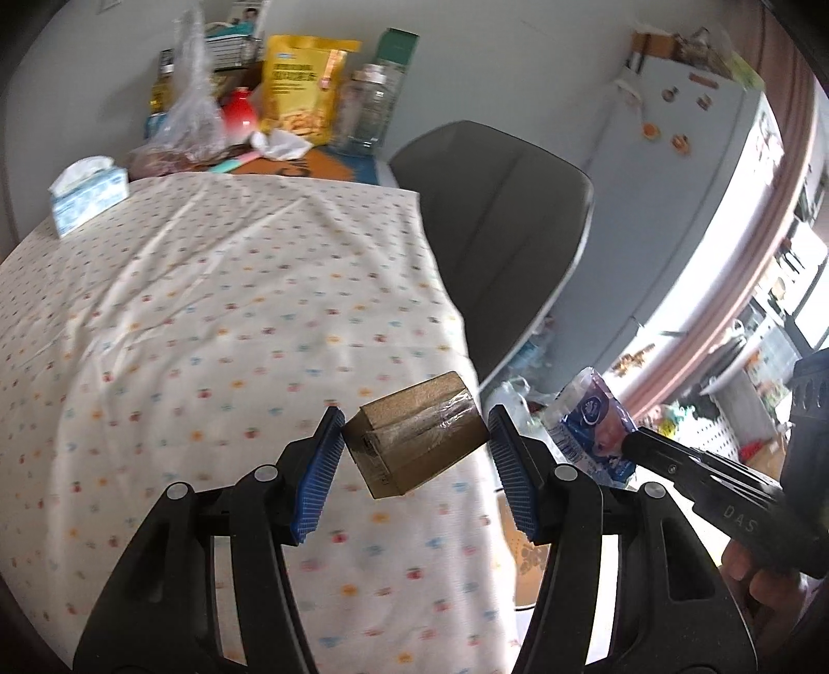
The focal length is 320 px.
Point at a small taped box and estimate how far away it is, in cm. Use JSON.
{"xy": [407, 436], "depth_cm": 9.9}
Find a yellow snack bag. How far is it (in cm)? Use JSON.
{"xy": [300, 106], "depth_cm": 54.9}
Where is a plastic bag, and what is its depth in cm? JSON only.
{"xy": [191, 137], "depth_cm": 41.6}
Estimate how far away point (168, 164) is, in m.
0.382
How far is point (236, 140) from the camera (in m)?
0.500
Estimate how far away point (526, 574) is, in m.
0.502
